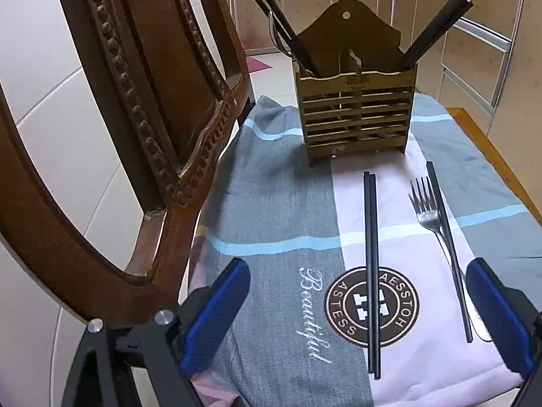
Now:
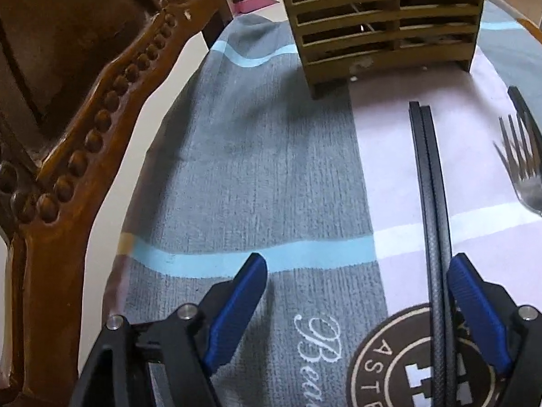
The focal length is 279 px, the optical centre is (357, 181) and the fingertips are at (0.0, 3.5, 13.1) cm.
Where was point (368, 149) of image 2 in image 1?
[339, 196]
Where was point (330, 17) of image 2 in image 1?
[323, 123]
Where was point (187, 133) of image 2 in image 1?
[231, 178]
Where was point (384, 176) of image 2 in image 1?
[347, 209]
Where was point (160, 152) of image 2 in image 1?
[216, 187]
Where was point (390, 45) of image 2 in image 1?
[355, 138]
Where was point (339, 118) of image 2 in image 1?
[324, 178]
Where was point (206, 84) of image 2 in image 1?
[242, 148]
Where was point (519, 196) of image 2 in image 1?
[419, 220]
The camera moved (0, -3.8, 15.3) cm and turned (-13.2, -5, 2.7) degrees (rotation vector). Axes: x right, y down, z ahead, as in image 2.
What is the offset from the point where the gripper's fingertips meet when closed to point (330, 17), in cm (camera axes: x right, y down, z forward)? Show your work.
Match in image 1: (323, 123)
Lens distortion: too large to triangulate
Depth by eye ~ 15.8 cm
Right of the camera ~ -1.8 cm
Down from the camera ~ -10.6 cm
From the fingertips = (right, down, depth) - fingertips = (-1.8, -10.6, 15.8) - (0.0, 3.5, 13.1) = (-1.8, -14.1, 2.7) cm
Between the fingers? no
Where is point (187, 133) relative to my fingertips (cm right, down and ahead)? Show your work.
Match in image 1: (231, 178)
Lens distortion: too large to triangulate
Depth by eye ~ 19.5 cm
Right of the camera ~ -13.9 cm
Down from the camera ~ -4.0 cm
From the fingertips = (right, down, depth) - fingertips = (-13.9, -4.0, 19.5) - (0.0, 3.5, 13.1) = (-13.9, -7.5, 6.4) cm
Between the fingers? no
